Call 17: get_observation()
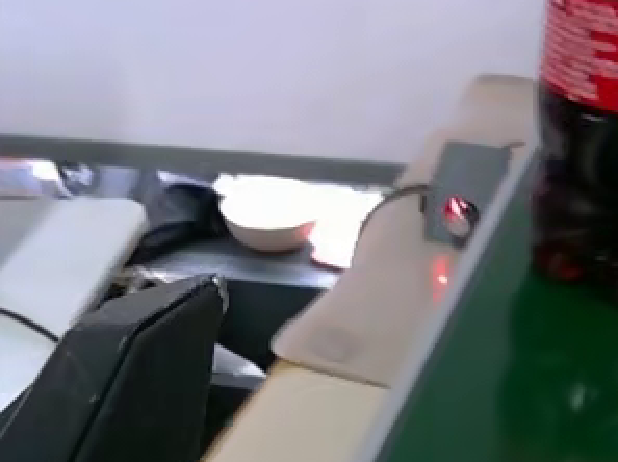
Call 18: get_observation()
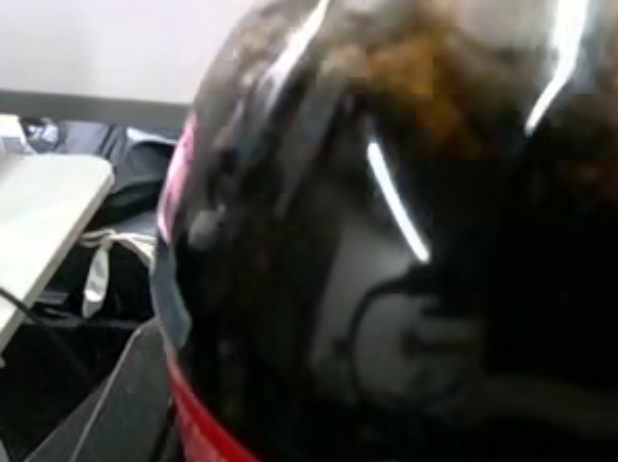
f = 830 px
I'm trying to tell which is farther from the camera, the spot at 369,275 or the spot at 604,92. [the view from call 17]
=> spot at 369,275
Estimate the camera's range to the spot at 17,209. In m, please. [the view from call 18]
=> 0.756
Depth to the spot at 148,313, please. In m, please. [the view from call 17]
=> 0.087
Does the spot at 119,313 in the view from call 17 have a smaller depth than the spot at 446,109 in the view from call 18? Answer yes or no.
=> No
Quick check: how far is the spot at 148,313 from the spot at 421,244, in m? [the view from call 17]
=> 0.360
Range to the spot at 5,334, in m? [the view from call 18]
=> 0.611
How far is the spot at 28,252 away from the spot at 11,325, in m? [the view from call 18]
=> 0.086
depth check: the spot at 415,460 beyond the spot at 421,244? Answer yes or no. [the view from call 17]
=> No
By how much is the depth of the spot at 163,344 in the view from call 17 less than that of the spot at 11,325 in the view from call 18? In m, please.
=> 0.534
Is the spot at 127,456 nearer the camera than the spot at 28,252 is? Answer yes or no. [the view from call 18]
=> Yes
